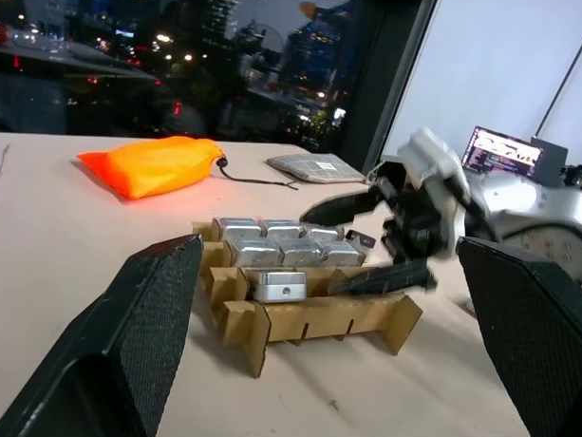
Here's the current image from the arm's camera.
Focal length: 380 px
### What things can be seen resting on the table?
There is a bright orange pouch, a grey flat pouch, and a cardboard holder with silver boxes in it.

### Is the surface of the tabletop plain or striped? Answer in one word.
Plain

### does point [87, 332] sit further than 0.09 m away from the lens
No

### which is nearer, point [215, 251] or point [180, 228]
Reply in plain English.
Point [215, 251] is in front.

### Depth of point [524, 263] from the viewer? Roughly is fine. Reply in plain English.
Point [524, 263] sits about 0.07 m away.

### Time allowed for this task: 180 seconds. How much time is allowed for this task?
The time allowed is 180 seconds.

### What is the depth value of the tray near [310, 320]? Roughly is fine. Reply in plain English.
About 0.30 m.

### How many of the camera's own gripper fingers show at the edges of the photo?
Two gripper fingers show at the edges.

